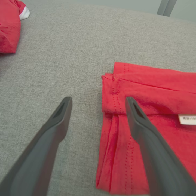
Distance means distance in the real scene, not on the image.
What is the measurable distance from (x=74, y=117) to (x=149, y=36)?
0.690ft

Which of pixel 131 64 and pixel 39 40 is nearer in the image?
pixel 131 64

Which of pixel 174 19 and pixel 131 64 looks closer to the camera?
pixel 131 64

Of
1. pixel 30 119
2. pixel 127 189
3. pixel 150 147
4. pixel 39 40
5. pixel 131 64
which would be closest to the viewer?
pixel 150 147

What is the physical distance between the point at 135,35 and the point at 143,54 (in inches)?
2.20

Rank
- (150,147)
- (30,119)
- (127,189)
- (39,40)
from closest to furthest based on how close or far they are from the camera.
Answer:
(150,147) → (127,189) → (30,119) → (39,40)

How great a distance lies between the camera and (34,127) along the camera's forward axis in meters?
0.130

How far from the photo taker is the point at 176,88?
0.448 ft

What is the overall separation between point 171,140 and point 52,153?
113 mm

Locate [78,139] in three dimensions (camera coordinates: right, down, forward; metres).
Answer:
(-0.019, 0.039, 0.128)

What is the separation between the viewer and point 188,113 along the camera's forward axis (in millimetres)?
128

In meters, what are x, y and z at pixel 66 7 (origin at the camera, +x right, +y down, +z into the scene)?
(-0.075, -0.216, 0.304)

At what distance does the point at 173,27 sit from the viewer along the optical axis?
286mm

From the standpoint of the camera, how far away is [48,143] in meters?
0.067

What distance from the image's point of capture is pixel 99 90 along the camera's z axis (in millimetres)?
158

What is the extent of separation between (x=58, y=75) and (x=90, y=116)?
0.068 metres

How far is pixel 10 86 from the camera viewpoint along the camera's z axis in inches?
5.89

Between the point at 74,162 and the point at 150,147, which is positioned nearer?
the point at 150,147

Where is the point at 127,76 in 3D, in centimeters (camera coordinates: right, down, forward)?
(2.9, -2.2, 13.1)

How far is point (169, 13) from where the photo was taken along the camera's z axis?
63.1 centimetres

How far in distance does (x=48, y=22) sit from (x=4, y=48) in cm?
11.9

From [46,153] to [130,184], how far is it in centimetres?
7.8

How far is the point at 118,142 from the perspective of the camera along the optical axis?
11.6 cm
